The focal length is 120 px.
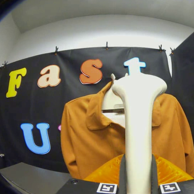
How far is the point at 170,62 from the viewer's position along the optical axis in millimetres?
1060

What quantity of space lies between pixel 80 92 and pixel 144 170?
91.8 cm

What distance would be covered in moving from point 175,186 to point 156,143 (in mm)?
287

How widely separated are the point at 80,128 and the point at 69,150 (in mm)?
91

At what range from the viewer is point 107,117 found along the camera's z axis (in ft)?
1.084

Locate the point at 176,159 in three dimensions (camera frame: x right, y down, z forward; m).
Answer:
(0.227, 0.226, 0.255)

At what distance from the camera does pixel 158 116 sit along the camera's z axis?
0.311 metres

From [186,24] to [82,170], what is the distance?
7.842 feet

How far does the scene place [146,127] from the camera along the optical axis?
116 millimetres

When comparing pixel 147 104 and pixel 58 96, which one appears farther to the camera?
pixel 58 96

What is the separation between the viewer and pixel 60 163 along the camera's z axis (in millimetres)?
823

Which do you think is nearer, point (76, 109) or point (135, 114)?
point (135, 114)

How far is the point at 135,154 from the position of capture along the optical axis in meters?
0.104

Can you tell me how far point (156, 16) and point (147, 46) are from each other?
896mm

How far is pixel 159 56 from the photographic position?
106.4 cm

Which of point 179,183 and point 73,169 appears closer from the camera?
point 179,183

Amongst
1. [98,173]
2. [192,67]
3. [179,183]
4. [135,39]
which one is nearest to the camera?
[179,183]

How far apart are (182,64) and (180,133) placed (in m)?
0.892

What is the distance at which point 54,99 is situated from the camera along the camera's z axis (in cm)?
96.9

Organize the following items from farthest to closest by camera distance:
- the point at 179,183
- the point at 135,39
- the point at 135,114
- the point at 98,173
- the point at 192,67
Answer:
the point at 135,39, the point at 192,67, the point at 135,114, the point at 98,173, the point at 179,183

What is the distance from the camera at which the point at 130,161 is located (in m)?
0.103

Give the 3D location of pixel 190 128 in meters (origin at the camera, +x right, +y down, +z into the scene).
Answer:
(0.700, 0.286, 0.658)

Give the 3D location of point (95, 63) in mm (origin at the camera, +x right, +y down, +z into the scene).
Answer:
(-35, -346, 1044)
